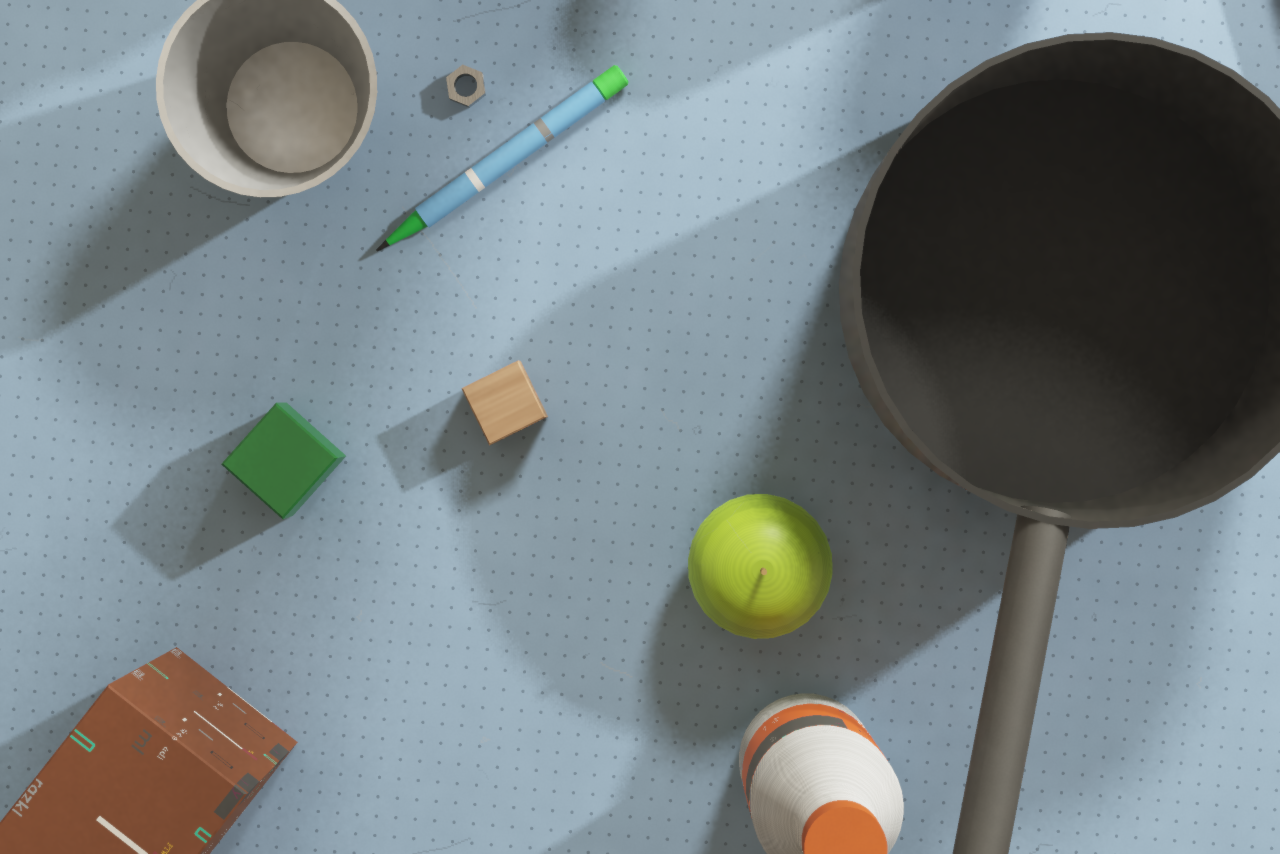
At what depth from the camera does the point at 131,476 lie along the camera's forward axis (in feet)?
3.908

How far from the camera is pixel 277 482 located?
115.5 centimetres

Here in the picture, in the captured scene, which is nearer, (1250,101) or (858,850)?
(858,850)

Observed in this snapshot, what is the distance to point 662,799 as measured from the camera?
3.914 feet

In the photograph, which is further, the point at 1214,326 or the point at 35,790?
the point at 1214,326

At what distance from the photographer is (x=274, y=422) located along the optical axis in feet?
3.789

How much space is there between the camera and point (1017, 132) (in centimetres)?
118.5

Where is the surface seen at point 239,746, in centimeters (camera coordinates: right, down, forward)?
(-16.5, 13.2, 110.2)

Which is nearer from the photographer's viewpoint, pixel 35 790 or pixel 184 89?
pixel 35 790

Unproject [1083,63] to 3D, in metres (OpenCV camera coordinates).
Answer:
(0.189, -0.155, 1.138)

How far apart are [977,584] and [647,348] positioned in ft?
0.593

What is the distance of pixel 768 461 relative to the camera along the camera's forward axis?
1.191 metres

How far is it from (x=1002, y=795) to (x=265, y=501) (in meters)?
0.340

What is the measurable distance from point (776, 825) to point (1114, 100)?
371 millimetres

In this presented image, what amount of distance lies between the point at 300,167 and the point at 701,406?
20.7 centimetres

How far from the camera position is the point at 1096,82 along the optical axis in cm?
118.3

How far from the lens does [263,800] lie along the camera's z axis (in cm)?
119.3

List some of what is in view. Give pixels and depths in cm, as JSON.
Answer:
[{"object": "pen", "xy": [510, 154], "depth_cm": 117.9}, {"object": "cup", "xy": [266, 92], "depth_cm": 118.5}]
